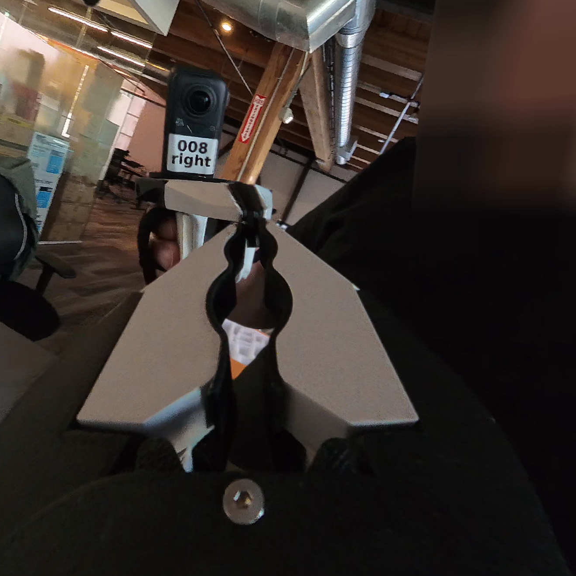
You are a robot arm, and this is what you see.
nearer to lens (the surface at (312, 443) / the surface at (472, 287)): The surface at (312, 443)
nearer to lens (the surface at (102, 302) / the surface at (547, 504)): The surface at (547, 504)
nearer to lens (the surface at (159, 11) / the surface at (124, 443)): The surface at (124, 443)
